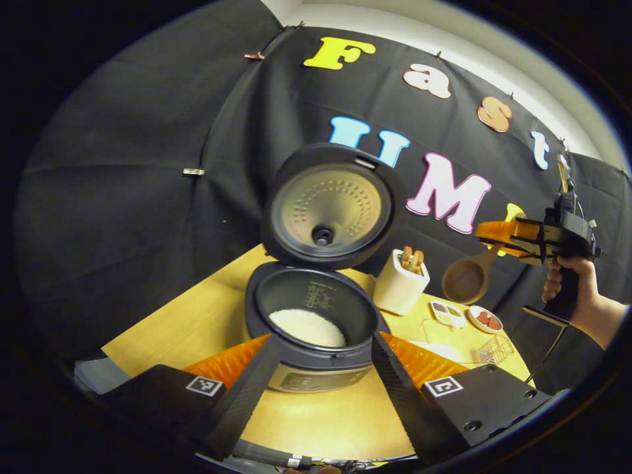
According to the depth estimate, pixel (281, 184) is 288 millimetres from the camera.
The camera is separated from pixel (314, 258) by 390 millimetres.
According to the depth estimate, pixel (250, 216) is 858 millimetres from the camera.
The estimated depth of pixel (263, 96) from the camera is 699 millimetres.
